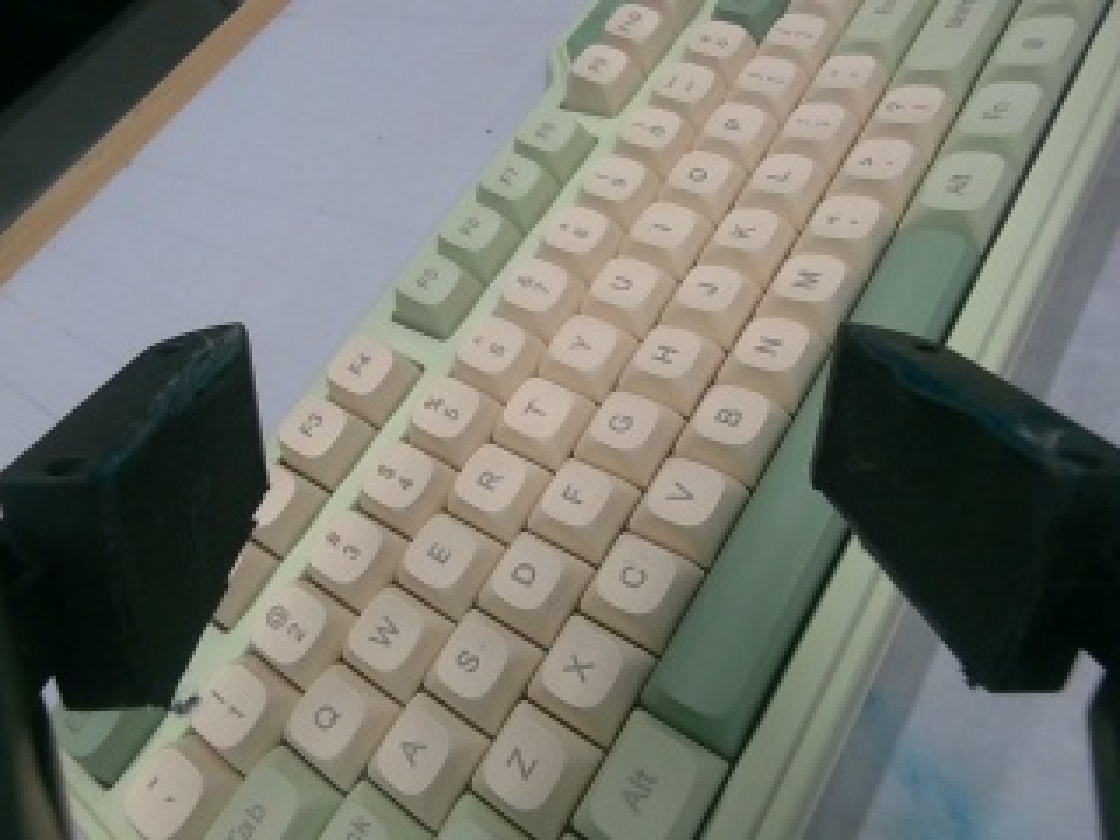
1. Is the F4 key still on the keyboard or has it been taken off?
Still on the keyboard
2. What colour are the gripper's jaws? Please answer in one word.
Black
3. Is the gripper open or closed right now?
The gripper is open, with its two jaws well apart.
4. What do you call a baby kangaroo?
A joey
5. Not the length, the width: how wide is the letter keys at [582, 474] (centimeters)?
Maybe 1.6 cm.
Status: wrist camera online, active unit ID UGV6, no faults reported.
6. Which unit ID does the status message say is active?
The active unit ID is UGV6.
